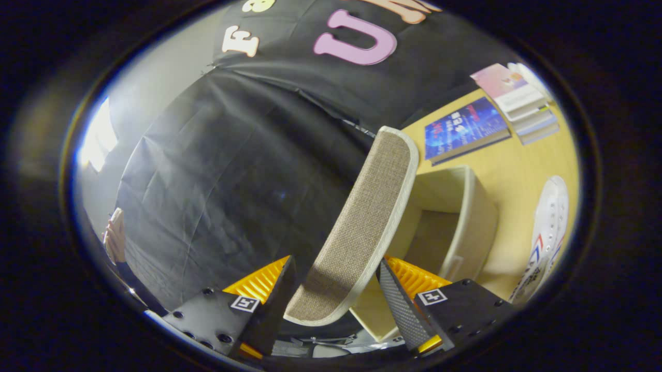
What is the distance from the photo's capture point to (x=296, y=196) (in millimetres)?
727

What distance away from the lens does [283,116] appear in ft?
2.54

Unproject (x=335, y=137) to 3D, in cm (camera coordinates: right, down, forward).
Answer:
(2.1, -28.8, 84.4)

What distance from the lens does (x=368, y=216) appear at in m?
0.12

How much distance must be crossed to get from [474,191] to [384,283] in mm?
148

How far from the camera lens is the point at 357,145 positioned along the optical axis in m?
0.88

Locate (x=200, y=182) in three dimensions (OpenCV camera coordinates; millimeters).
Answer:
(-573, -26, 584)

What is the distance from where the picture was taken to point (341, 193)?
806 mm

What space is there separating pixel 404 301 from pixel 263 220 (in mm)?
682

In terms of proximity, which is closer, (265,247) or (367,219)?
(367,219)

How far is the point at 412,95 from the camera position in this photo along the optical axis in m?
0.58

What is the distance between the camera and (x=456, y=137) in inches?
13.16

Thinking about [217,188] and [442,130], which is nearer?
[442,130]

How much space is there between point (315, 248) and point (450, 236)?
0.59 m

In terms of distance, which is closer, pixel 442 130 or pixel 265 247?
pixel 442 130

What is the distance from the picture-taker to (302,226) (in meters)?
0.72

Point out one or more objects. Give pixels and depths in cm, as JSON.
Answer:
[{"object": "blue book", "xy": [465, 129], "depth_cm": 31.0}]

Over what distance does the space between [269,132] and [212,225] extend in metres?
0.54
